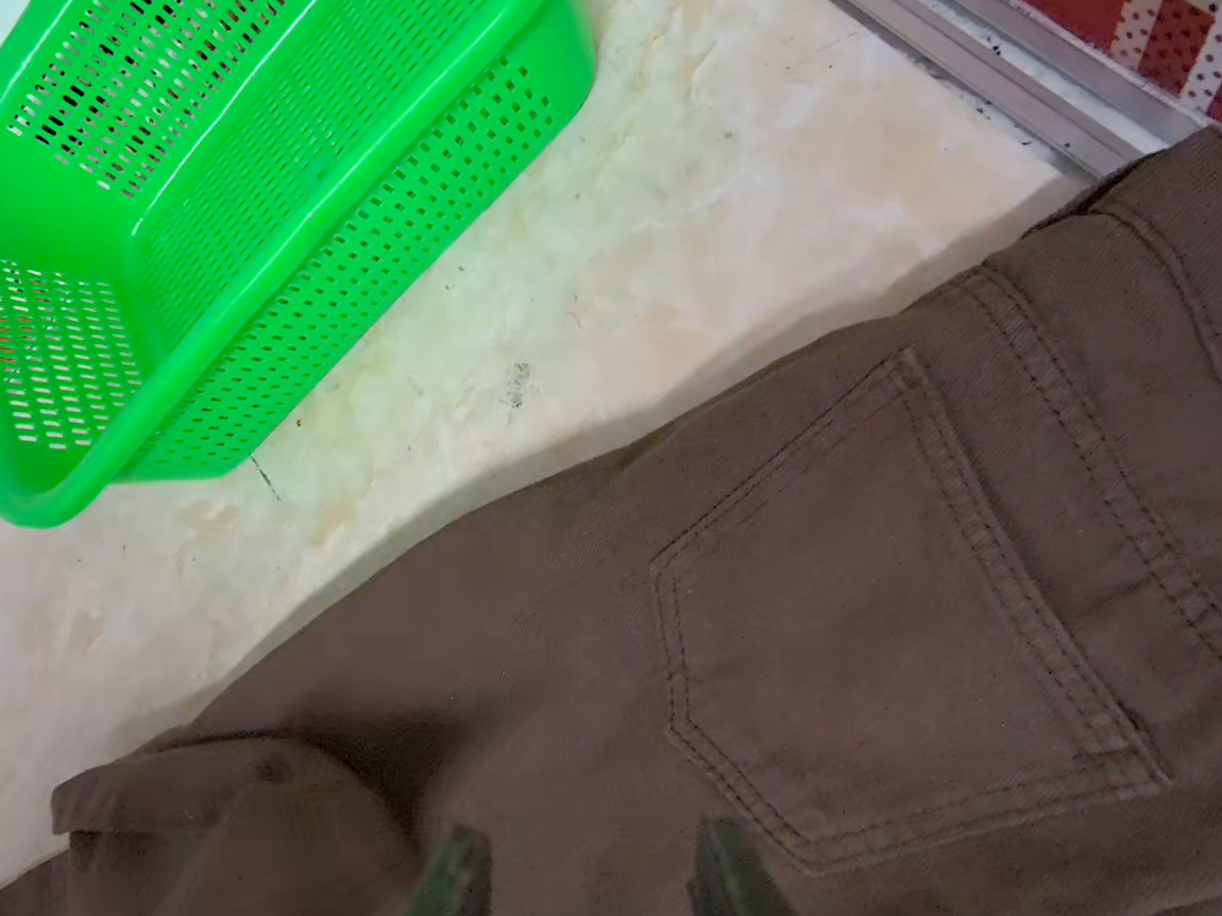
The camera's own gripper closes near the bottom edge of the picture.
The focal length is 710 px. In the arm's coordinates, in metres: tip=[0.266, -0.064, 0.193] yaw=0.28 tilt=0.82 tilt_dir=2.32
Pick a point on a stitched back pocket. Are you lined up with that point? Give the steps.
Stitched back pocket: pixel (883, 605)
Going straight down, the gripper lands at: (798, 761)
Error right in the image ≈ 0.032 m
Error up in the image ≈ 0.048 m
Image right, in the arm's axes = (cos(yaw), sin(yaw)) = (cos(0.28), sin(0.28)) = (0.961, 0.276)
Image up, in the arm's axes = (-sin(yaw), cos(yaw)) = (-0.276, 0.961)
Move = error right × image right + error up × image up = 0.032 × (0.961, 0.276) + 0.048 × (-0.276, 0.961) = (0.018, 0.055) m
Target = tip + move = (0.266, -0.064) + (0.018, 0.055) = (0.284, -0.009) m
Length of the move = √(0.018² + 0.055²) = 0.058 m
Lined up (within 0.02 m)? 0.058 ≥ 0.02, so no
